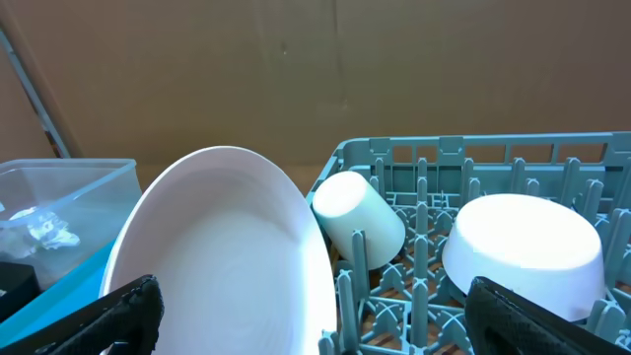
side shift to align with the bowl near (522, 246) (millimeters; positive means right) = 155
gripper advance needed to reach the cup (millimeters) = 177
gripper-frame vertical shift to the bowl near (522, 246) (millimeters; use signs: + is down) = 74
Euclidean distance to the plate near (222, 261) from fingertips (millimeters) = 125
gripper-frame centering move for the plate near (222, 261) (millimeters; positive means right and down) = [-58, 64]
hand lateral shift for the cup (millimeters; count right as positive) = 42
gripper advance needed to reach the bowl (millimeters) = 123
